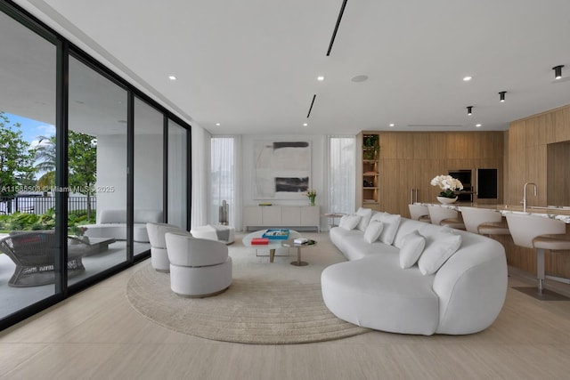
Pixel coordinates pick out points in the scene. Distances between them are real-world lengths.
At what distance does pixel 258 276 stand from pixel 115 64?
11.3 ft

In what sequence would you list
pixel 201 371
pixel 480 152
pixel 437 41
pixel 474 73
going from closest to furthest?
pixel 201 371, pixel 437 41, pixel 474 73, pixel 480 152

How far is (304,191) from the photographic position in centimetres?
750

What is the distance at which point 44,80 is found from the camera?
2.64m

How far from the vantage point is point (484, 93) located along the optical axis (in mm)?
4277

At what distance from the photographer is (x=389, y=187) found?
679cm

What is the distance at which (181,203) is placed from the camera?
19.9 feet

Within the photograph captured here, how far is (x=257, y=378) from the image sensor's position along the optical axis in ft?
5.36

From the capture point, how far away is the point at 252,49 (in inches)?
117

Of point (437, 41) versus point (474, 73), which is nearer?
point (437, 41)

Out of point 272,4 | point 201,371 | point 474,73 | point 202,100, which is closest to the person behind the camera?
point 201,371

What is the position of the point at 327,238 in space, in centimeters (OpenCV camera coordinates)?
(102, 119, 620)

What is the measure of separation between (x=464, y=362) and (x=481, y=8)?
2.91 m

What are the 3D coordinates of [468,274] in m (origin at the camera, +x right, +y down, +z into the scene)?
(1.41, 0.65, 1.97)

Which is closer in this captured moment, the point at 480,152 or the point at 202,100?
the point at 202,100

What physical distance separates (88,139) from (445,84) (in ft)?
16.7

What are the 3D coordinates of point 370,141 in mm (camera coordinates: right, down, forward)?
(2273, -1285, 6840)

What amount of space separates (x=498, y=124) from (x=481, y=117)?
92cm

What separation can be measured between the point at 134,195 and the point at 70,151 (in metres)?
1.26

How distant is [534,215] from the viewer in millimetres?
2941

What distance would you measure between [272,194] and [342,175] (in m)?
2.14

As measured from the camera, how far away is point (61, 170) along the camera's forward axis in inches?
110
